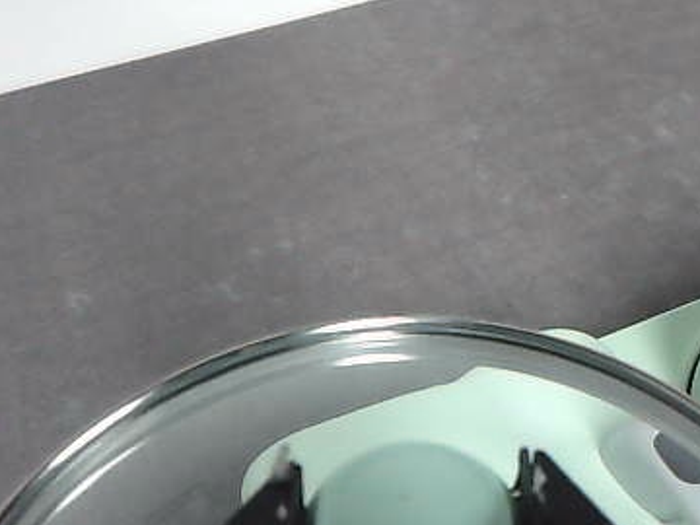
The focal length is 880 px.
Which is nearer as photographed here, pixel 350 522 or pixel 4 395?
pixel 350 522

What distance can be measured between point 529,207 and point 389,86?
146 millimetres

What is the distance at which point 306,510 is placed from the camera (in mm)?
113

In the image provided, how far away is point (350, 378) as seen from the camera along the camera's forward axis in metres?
0.188

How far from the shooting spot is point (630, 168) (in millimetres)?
558

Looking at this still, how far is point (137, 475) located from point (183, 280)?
0.342 metres

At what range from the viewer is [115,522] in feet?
0.555

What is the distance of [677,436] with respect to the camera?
16.9 cm

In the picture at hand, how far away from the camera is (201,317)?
0.492 m

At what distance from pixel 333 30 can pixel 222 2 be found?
0.083 m

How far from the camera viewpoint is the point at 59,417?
45.5 centimetres

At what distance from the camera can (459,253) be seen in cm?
51.5

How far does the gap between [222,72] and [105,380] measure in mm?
259

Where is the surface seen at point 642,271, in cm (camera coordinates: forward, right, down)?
(50.3, 17.0, 0.5)

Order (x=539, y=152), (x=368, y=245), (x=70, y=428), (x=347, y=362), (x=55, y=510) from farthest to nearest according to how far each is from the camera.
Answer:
(x=539, y=152) → (x=368, y=245) → (x=70, y=428) → (x=347, y=362) → (x=55, y=510)

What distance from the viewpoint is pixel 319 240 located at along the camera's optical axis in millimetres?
527

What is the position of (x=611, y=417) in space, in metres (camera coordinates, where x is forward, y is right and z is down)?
(0.174, 0.053, 0.031)

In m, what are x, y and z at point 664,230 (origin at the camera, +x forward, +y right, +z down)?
(0.522, 0.190, -0.019)

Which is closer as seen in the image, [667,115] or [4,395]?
[4,395]

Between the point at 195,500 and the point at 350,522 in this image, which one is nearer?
the point at 350,522

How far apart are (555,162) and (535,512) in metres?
0.484

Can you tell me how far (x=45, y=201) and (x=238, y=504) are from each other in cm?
42.2

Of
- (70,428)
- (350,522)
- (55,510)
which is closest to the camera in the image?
(350,522)
